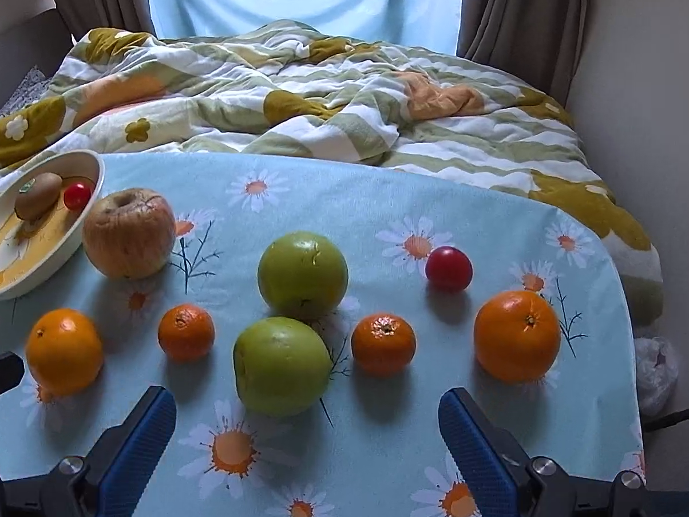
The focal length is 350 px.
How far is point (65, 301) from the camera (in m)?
0.25
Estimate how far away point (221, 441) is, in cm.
18.9
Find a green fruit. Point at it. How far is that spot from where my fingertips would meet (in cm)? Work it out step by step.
Where the fingertips would meet: pixel (306, 394), depth: about 12.9 cm
Green fruit: pixel (282, 364), depth: about 16.5 cm
Ahead = object depth - fingertip depth = 16.5 - 12.9 = 3.6 cm
Right of the fingertips: about -1.1 cm
Down from the fingertips: about -0.5 cm
Distance = sqrt(ahead^2 + right^2 + down^2) = sqrt(3.6^2 + (-1.1)^2 + (-0.5)^2) = 3.8 cm
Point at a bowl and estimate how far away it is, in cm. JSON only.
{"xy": [9, 256], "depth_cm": 27.4}
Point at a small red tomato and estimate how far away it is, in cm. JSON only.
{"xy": [447, 269], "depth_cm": 21.9}
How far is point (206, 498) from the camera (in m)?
0.17
